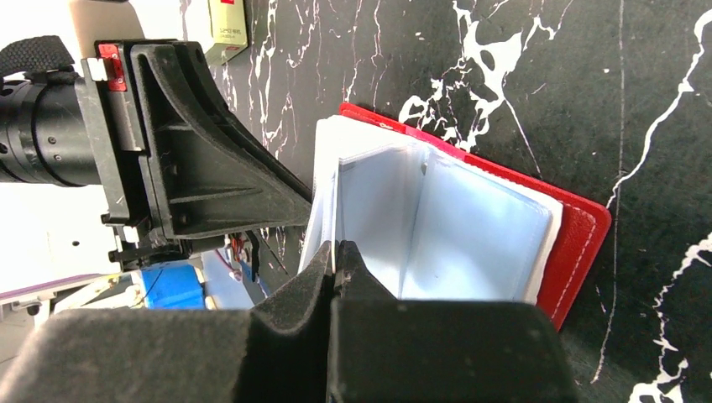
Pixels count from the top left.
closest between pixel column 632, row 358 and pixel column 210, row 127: Pixel column 632, row 358
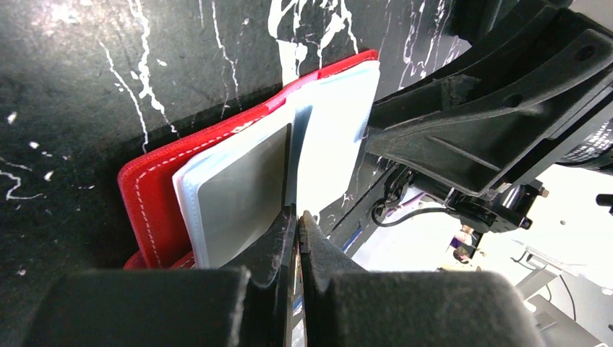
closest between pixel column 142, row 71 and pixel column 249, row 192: Pixel column 142, row 71
